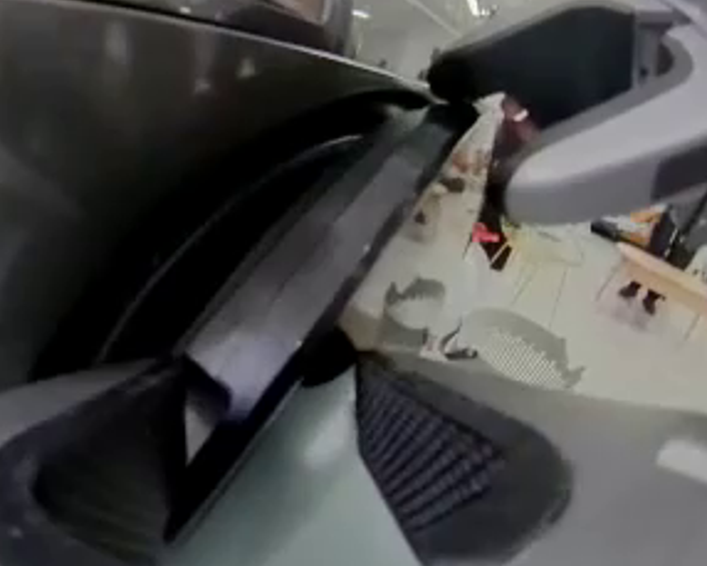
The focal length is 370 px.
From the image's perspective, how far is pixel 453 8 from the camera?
208 mm

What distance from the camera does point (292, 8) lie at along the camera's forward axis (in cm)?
10.9

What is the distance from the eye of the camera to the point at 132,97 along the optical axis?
0.085 m

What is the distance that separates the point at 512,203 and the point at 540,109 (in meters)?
0.089

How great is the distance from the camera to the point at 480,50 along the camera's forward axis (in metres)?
0.150

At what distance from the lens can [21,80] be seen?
5.8 cm

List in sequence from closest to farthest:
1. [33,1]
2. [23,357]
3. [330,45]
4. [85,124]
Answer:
[33,1] < [85,124] < [23,357] < [330,45]

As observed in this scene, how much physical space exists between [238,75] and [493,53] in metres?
0.118

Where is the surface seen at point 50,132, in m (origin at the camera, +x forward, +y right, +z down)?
(0.072, -0.080, -0.037)

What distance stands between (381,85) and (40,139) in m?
0.162

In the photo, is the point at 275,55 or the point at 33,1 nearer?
the point at 33,1

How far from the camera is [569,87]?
15.4 cm

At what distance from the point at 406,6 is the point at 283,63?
9.3 centimetres

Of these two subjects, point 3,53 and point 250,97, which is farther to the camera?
point 250,97

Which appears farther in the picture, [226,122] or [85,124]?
[226,122]

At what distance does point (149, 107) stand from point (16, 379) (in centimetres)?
12.4

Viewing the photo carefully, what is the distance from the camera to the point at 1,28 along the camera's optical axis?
0.047 meters

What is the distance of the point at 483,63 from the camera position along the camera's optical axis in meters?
0.152

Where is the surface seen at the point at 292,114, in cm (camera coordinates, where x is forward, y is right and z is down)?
(14.1, -2.3, -6.9)

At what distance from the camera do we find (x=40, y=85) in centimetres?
6.3

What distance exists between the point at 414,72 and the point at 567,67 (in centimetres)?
8.8

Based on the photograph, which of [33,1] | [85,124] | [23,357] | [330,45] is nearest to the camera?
[33,1]

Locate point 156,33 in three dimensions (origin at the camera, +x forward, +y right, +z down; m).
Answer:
(0.078, -0.053, -0.069)
